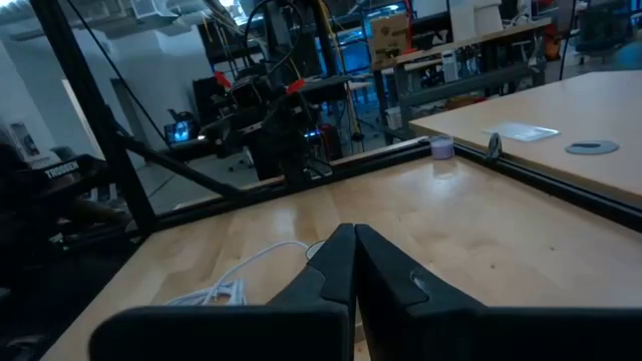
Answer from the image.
How far back from the spot at pixel (317, 85) is the spot at pixel (17, 41) along the optical axis in meters? Just the number.
2.5
camera to the spot at pixel (621, 220) distance pls
In meters, please. Just the number.
0.4
How far away does the spot at pixel (59, 239) sit from the point where this was shot in meters? Just the number.
0.7
Do you think the spot at pixel (423, 97) or the spot at pixel (13, 90) is closer to the camera?
spot at pixel (423, 97)
Report the depth value at the spot at pixel (23, 29). In meters, please. Just the number.
3.8
